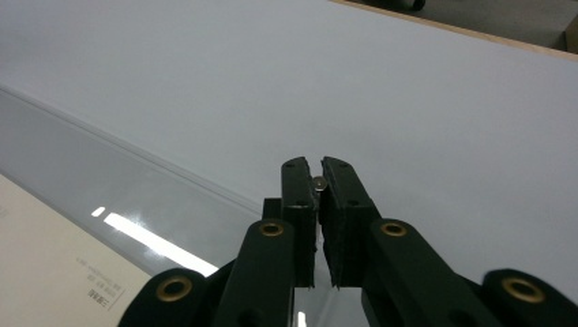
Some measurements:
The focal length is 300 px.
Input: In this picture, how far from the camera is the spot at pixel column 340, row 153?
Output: The camera is 7.1 inches from the spot at pixel column 340, row 153.
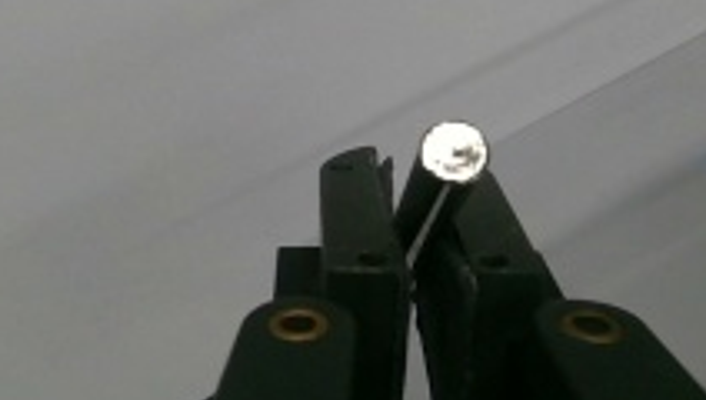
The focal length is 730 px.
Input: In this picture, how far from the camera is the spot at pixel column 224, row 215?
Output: The camera is 7.6 inches from the spot at pixel column 224, row 215.
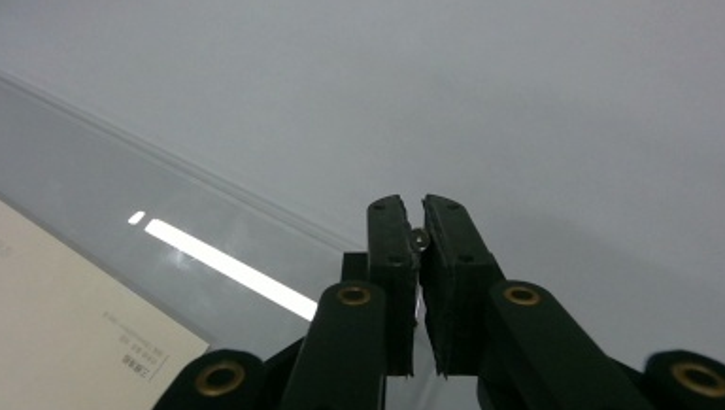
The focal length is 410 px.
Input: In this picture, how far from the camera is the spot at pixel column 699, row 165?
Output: The camera is 6.4 inches from the spot at pixel column 699, row 165.
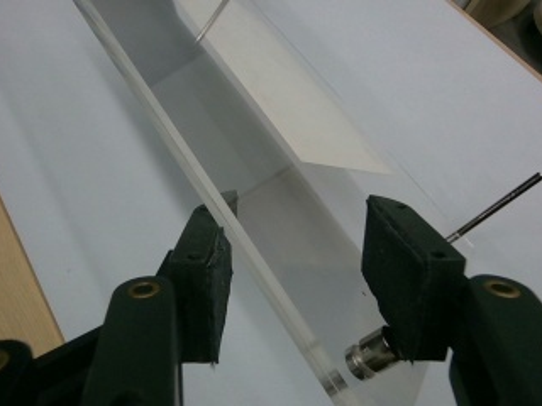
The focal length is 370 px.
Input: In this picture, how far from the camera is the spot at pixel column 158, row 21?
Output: The camera is 12.8 inches from the spot at pixel column 158, row 21.
